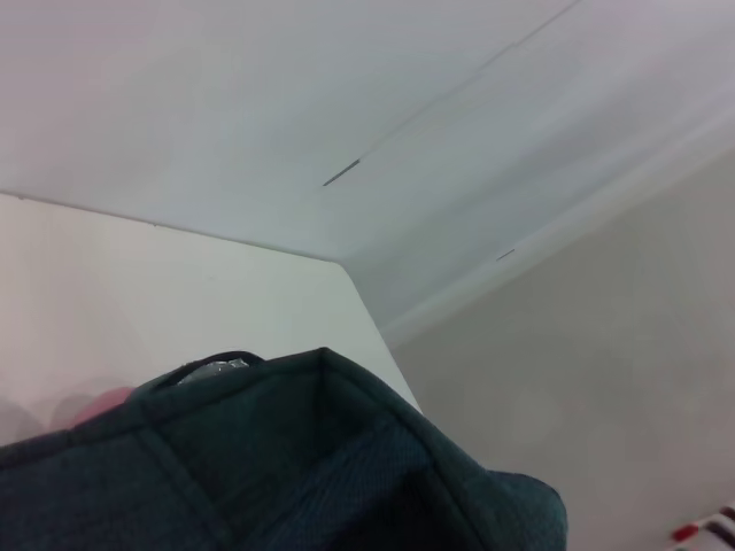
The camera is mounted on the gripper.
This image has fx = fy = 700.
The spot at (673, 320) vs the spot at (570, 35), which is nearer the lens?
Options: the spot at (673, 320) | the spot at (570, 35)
the spot at (570, 35)
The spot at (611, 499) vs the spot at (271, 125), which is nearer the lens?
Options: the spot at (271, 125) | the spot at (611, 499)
the spot at (271, 125)
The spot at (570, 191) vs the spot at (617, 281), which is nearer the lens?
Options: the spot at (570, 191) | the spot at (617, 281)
the spot at (570, 191)
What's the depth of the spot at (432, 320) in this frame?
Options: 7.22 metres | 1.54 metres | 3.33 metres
1.54 metres
